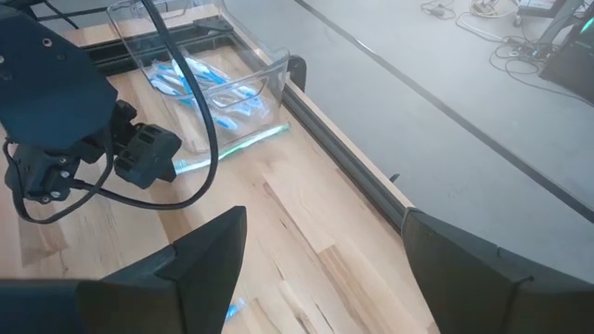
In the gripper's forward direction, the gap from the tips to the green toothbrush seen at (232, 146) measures 309 millimeters.
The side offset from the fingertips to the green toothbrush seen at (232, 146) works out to 102 millimeters left.
